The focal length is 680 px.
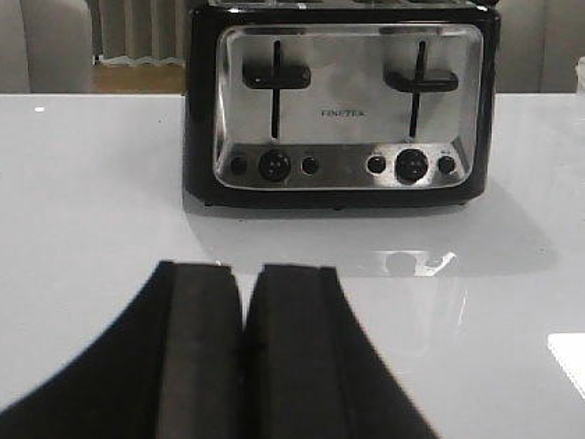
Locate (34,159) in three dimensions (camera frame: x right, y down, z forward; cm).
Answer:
(-26.3, -6.1, 68.1)

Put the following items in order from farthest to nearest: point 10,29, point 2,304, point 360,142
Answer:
point 10,29 → point 360,142 → point 2,304

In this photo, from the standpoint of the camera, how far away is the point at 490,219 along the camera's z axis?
0.602 metres

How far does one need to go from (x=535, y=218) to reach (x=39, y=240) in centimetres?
41.5

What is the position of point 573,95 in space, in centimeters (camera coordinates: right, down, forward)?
(38.1, -17.0, 95.3)

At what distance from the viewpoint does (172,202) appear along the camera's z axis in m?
0.602

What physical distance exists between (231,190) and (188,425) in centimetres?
49.3

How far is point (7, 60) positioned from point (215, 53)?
123.5 cm

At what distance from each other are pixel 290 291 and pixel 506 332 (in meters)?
0.373

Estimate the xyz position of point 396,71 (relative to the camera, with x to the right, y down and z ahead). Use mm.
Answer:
(83, -118, 546)

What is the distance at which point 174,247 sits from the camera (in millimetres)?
531

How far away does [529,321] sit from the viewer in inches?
18.31

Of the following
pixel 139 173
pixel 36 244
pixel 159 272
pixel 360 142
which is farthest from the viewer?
pixel 139 173

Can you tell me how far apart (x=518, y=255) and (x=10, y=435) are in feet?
1.690

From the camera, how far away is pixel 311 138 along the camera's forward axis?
0.565 meters

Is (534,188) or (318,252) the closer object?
(318,252)

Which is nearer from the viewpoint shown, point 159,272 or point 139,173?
point 159,272

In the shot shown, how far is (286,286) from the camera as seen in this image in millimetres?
112

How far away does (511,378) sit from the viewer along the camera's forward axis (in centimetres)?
41.3

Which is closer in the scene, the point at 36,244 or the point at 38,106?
the point at 36,244

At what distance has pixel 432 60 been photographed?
1.785 ft

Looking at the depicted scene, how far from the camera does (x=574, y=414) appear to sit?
39.0cm

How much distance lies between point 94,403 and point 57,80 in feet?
5.577
